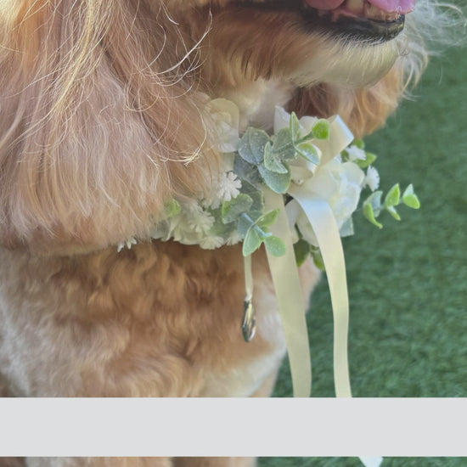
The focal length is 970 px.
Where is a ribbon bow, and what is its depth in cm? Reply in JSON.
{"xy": [330, 261], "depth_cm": 81.7}
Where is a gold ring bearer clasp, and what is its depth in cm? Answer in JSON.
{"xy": [248, 320], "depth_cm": 78.9}
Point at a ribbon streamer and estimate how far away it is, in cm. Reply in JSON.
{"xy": [289, 300], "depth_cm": 81.2}
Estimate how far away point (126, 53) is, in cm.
70.4
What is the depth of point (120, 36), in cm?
69.7
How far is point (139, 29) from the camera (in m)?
0.70
